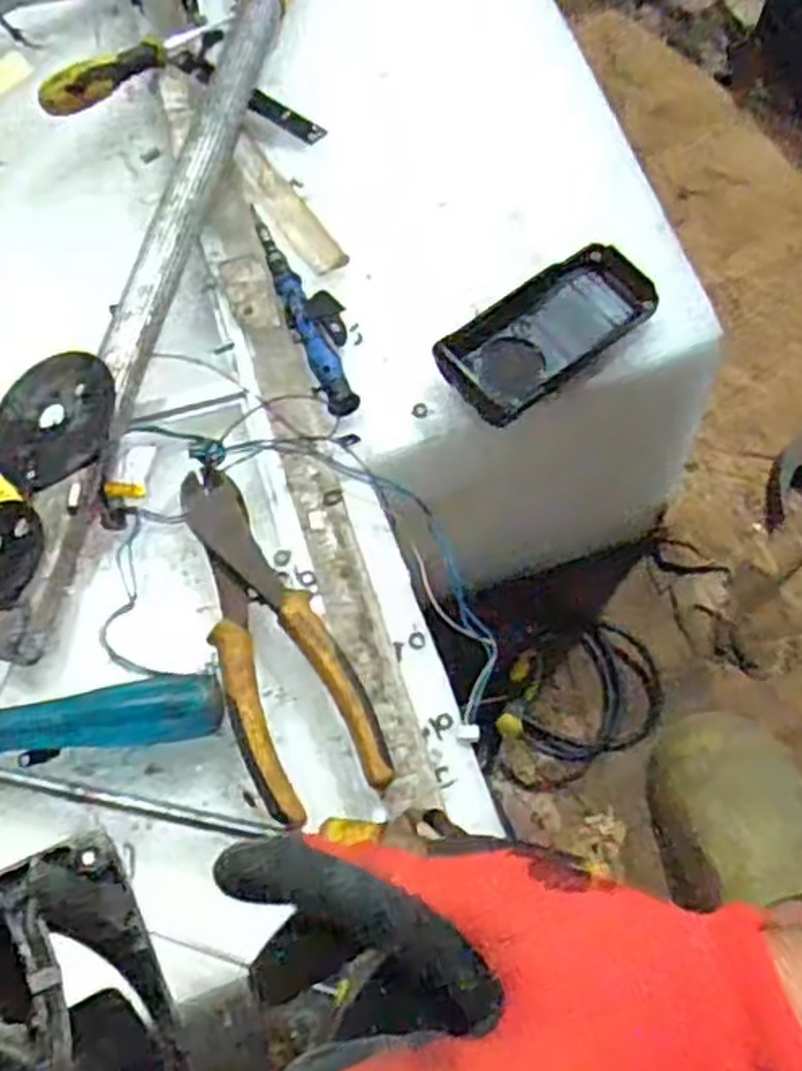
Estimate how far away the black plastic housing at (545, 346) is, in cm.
48.9
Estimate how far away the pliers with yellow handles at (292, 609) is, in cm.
41.5
